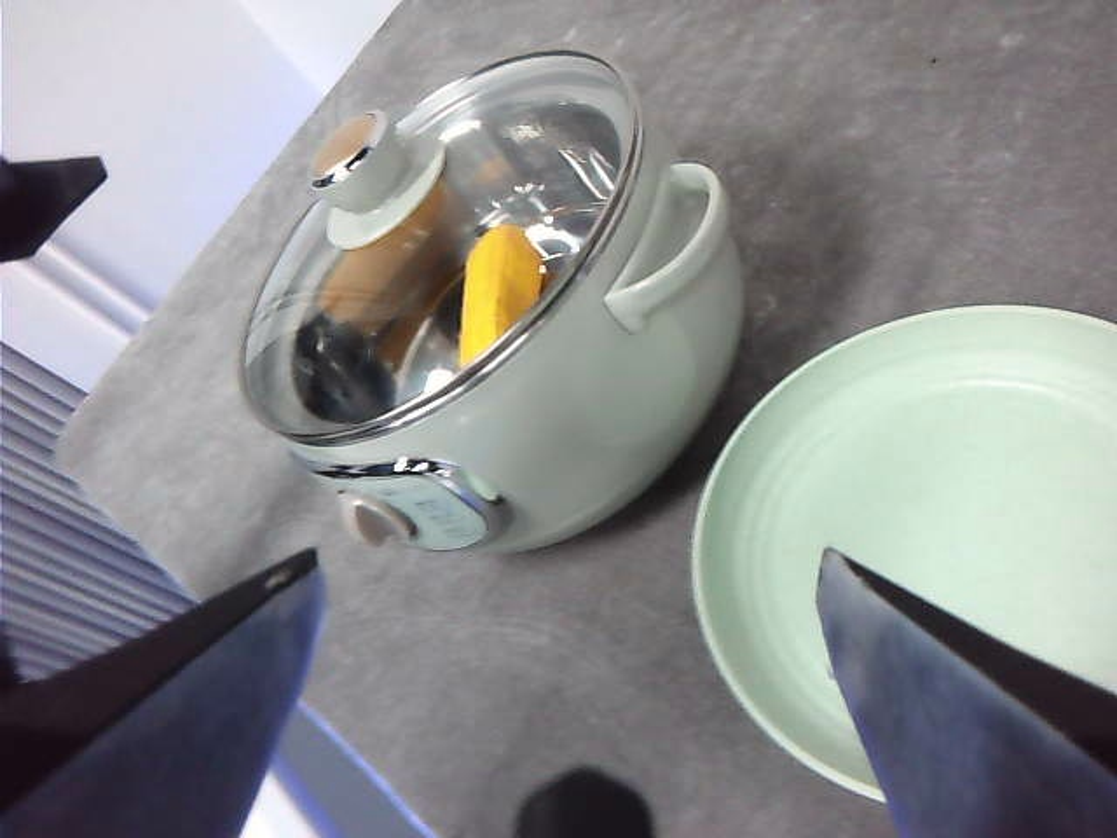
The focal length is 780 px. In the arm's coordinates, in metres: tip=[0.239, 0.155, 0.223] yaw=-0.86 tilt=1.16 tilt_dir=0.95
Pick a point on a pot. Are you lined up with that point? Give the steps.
Pot: at (611, 402)
Spot straight below the gripper: below the image
Gap right in the image ≈ -0.048 m
Gap up in the image ≈ 0.162 m
Image right, in the arm's axes = (cos(yaw), sin(yaw)) = (cos(-0.86), sin(-0.86)) = (0.652, -0.758)
Image up, in the arm's axes = (-sin(yaw), cos(yaw)) = (0.758, 0.652)
Move = gap right × image right + gap up × image up = -0.048 × (0.652, -0.758) + 0.162 × (0.758, 0.652) = (0.091, 0.142) m
Target = tip + move = (0.239, 0.155) + (0.091, 0.142) = (0.330, 0.297) m
Distance to move = √(0.091² + 0.142²) = 0.169 m
Lined up (within 0.02 m)? 0.169 ≥ 0.02, so no
